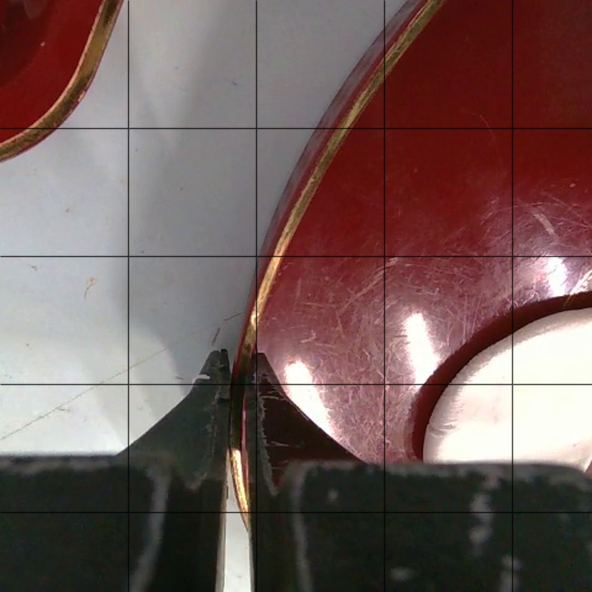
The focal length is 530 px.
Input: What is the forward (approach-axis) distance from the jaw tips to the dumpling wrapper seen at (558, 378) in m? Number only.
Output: 0.013
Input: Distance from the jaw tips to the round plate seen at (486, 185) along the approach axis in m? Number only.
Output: 0.031
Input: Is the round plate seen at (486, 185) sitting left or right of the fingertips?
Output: right
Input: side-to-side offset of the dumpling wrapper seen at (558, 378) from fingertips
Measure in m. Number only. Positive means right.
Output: 0.108
